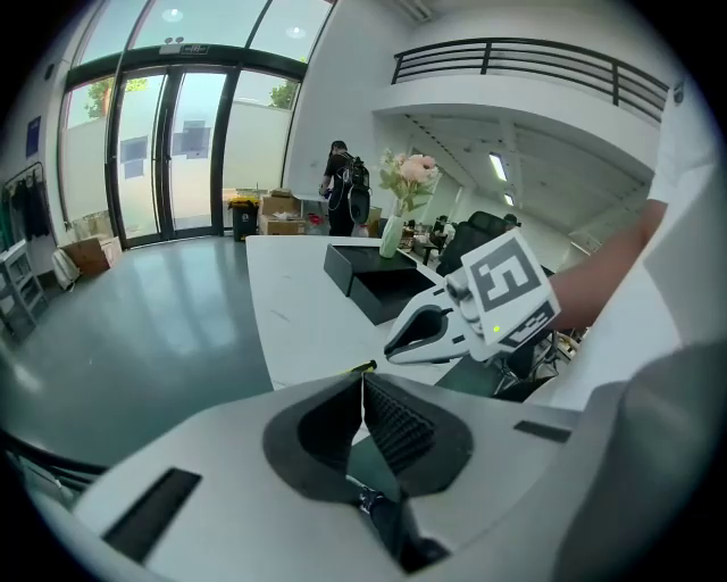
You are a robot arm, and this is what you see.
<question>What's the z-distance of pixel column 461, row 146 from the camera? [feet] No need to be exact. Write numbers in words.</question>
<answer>Nine feet</answer>
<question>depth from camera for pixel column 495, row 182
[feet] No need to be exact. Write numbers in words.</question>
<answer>Twelve feet</answer>
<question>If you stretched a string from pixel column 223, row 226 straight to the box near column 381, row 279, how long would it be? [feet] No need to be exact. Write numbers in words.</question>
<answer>Ten feet</answer>
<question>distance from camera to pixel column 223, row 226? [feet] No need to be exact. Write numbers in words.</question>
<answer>Seven feet</answer>
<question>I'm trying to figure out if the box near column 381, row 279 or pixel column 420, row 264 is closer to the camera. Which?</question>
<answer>The box near column 381, row 279</answer>
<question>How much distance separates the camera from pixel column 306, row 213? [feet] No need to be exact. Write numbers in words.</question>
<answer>Seven feet</answer>
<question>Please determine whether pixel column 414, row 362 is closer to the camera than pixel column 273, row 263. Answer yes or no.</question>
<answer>Yes</answer>
